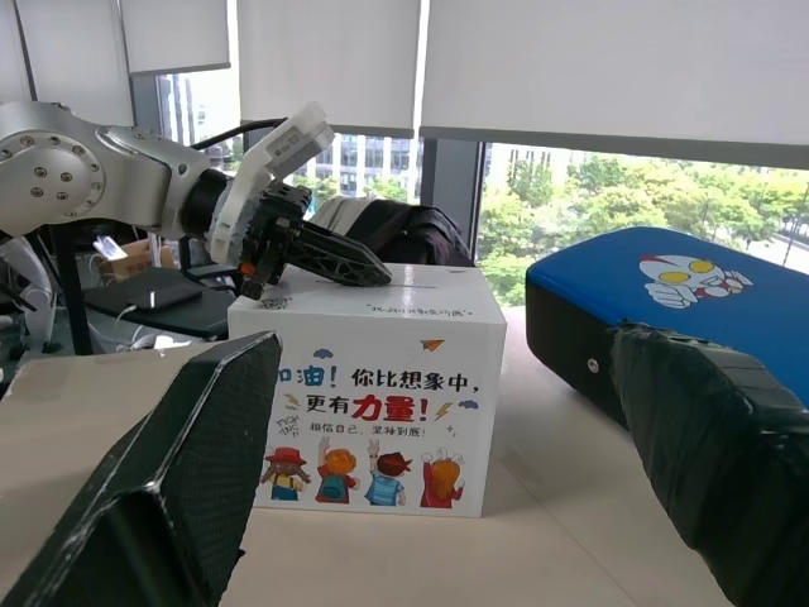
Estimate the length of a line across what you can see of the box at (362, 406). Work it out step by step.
Physical span: about 14.6 cm
Edges: (358, 511), (368, 289)
Apparent span = sqrt((368 - 358)^2 + (511 - 289)^2) = 222 px
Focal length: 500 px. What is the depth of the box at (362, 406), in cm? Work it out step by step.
Depth = focal length * physical span / apparent span = 500 * 14.6 / 222 = 32.9 cm
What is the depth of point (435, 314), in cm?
30.1
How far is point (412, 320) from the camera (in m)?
0.295
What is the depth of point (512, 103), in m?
0.936
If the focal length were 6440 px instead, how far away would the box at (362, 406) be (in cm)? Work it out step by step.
Depth = focal length * physical span / apparent span = 6440 * 14.6 / 222 = 423.5 cm
